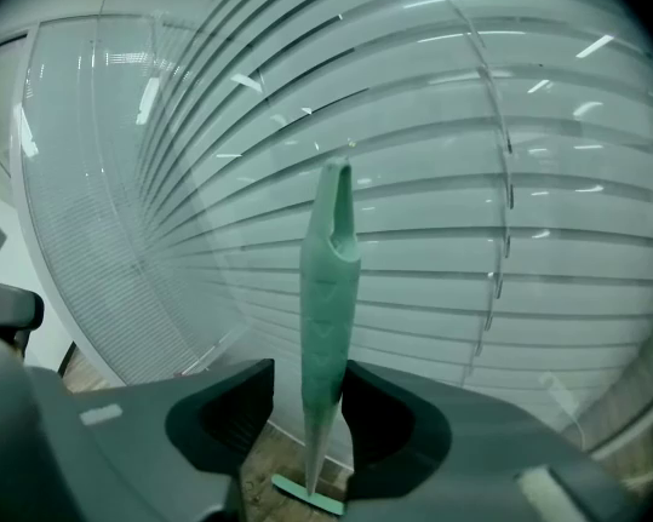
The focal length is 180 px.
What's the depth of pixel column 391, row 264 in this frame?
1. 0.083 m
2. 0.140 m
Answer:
2
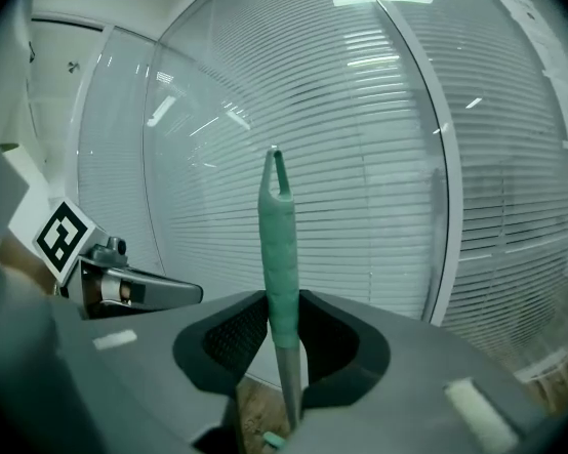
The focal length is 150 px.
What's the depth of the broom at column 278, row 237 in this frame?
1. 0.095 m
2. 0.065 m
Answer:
1
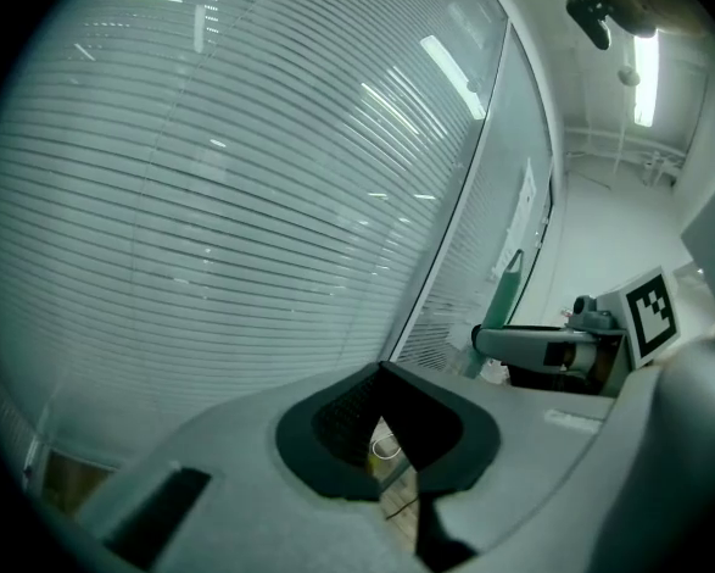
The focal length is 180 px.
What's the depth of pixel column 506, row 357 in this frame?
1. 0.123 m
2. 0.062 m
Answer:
1
